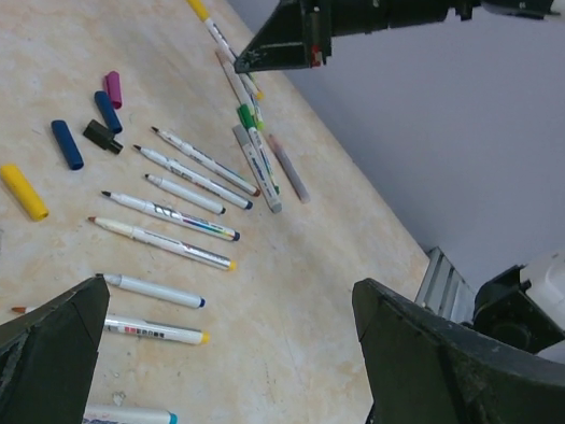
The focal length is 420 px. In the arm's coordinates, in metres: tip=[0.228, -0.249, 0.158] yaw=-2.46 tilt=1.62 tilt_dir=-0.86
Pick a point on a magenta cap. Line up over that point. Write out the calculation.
Magenta cap: at (111, 81)
Spot straight below the gripper: (82, 412)
Offset right in the image ≈ -0.055 m (measured in the arm's xy plane; from this camera angle, the point appears right of the landing spot)
Offset up in the image ≈ 0.291 m
Image right, in the arm's axes = (cos(yaw), sin(yaw)) = (cos(-2.46), sin(-2.46)) = (-0.777, -0.630)
Image up, in the arm's axes = (-sin(yaw), cos(yaw)) = (0.630, -0.777)
Move = offset right × image right + offset up × image up = -0.055 × (-0.777, -0.630) + 0.291 × (0.630, -0.777) = (0.226, -0.191) m
New position = tip + move = (0.228, -0.249) + (0.226, -0.191) = (0.454, -0.440) m
Distance to move = √(0.226² + (-0.191)²) = 0.296 m
Lined up to begin with (within 0.02 m)? 0.296 ≥ 0.02, so no
